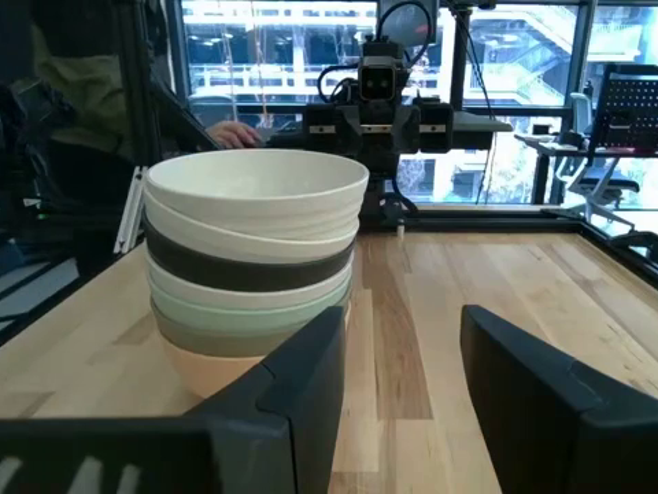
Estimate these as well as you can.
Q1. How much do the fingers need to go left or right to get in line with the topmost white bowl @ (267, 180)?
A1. It's 9 centimeters left.

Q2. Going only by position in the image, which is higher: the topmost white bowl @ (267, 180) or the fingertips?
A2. The topmost white bowl @ (267, 180) is higher in the image.

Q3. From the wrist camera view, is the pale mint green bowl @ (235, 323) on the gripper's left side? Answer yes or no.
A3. yes

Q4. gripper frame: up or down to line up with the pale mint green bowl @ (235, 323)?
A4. Go down.

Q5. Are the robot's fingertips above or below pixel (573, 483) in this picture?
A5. The robot's fingertips appear above pixel (573, 483) in the picture.

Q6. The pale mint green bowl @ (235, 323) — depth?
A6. Estimated at 28 centimeters.

